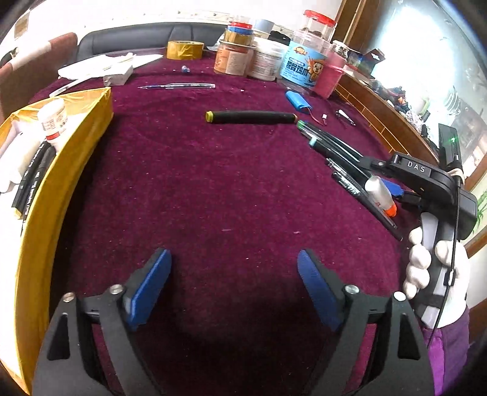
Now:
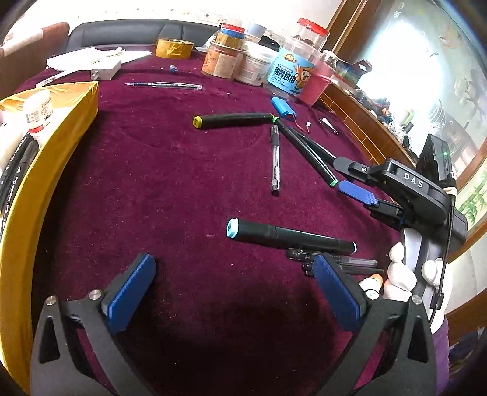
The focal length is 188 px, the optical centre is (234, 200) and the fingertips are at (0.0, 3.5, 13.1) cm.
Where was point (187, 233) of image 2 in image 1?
[202, 229]
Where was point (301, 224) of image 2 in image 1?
[319, 216]
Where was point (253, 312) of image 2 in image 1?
[267, 307]
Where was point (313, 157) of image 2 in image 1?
[330, 150]
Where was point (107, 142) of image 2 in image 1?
[123, 144]
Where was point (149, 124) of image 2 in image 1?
[164, 125]
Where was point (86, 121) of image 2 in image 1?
[101, 125]
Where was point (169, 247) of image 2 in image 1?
[185, 243]
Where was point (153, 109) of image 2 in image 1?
[168, 110]
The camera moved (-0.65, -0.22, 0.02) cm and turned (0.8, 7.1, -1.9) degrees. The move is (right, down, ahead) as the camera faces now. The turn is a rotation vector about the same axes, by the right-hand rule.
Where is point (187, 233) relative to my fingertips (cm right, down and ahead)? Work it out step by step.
In image 1: (202, 229)
Lens distortion: too large to triangulate
Depth ≈ 13.1 cm
Right of the camera ≈ -3.4 cm
Down from the camera ≈ 2.4 cm
Offset = (right, down, depth) − fingertips = (-3.4, 2.4, 13.1) − (0.0, 3.5, 13.1) = (-3.4, -1.1, 0.0) cm
Would closing now pinch that exact spot? maybe
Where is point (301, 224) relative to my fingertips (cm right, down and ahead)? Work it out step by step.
In image 1: (319, 216)
Lens distortion: small
With the camera's turn undone = (319, 216) rotated by (-0.8, -7.1, 1.9) degrees = (292, 220)
Shift in x = 292 − 301 = -9 px, too small to triangulate
Depth ≈ 17.8 cm
Right of the camera ≈ 6.7 cm
Down from the camera ≈ 2.3 cm
Offset = (right, down, depth) − fingertips = (6.7, 2.3, 17.8) − (0.0, 3.5, 13.1) = (6.7, -1.2, 4.7) cm
Would closing now pinch that exact spot? no
